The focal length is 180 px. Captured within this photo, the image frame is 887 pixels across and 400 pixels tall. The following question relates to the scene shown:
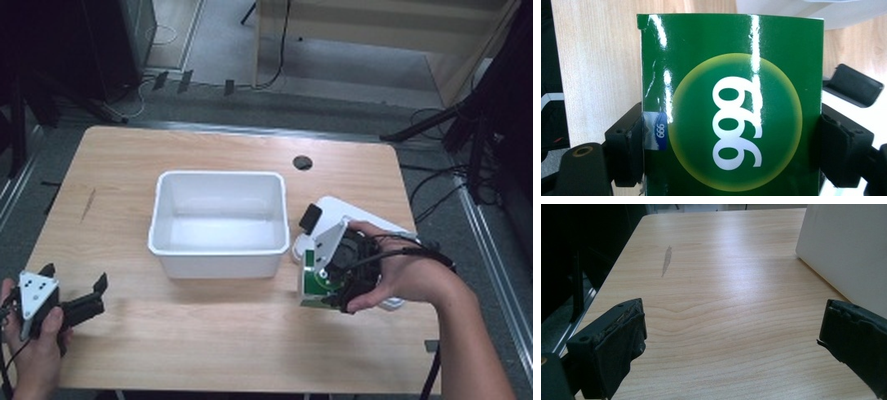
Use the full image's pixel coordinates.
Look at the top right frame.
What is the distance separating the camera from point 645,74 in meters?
0.07

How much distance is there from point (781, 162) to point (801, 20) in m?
0.06

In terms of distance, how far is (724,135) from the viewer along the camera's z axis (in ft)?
0.25

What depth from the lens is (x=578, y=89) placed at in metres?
0.20

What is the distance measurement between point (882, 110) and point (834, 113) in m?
0.26

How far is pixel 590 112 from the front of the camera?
19.8 centimetres

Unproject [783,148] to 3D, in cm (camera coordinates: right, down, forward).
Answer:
(3.0, 2.2, 7.7)

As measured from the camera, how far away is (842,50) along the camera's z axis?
0.24m

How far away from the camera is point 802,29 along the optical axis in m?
0.07

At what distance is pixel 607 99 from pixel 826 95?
10.98 inches

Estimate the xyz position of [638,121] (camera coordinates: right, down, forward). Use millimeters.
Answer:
(-31, 10, 73)

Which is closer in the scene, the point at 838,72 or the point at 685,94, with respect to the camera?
the point at 685,94

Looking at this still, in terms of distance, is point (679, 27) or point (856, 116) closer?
point (679, 27)

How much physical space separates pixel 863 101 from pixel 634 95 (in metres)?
0.27

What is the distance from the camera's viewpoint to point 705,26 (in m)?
0.07

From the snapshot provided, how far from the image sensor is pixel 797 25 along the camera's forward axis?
0.07 m

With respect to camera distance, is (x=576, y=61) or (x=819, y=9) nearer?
(x=819, y=9)

